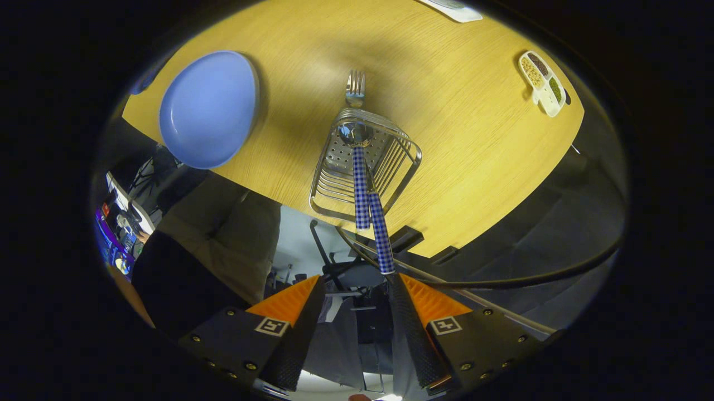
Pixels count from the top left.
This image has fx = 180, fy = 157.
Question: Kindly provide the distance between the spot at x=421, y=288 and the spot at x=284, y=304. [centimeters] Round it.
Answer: Around 9cm.

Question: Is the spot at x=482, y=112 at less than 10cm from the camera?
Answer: Nope.

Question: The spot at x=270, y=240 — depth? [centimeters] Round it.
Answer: Around 50cm.

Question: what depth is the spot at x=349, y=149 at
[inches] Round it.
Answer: Around 9in.

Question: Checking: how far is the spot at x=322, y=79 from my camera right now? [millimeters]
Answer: Around 159mm.

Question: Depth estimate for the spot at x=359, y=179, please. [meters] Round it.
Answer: Around 0.18m.

